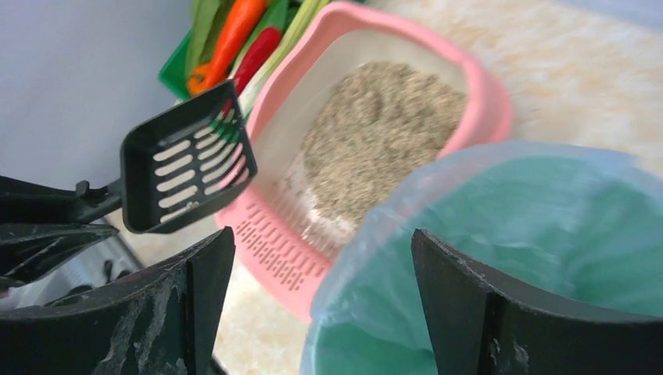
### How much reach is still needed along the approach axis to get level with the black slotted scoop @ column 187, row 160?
11.7 cm more.

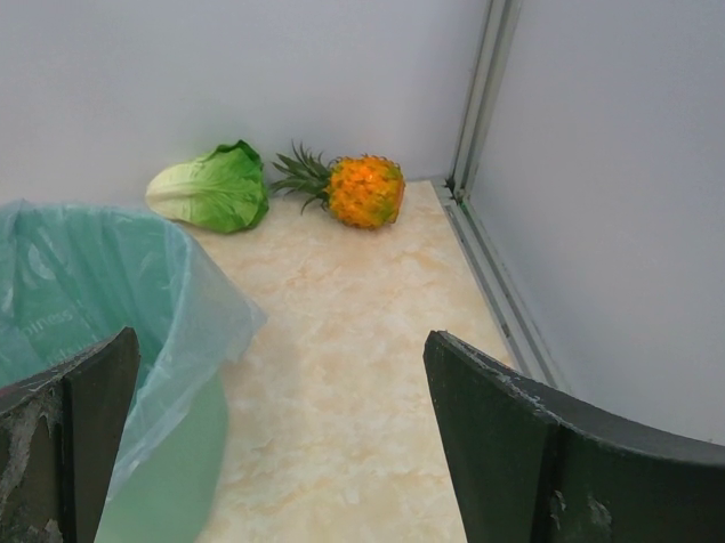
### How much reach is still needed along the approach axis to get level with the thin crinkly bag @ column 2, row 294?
16.1 cm more.

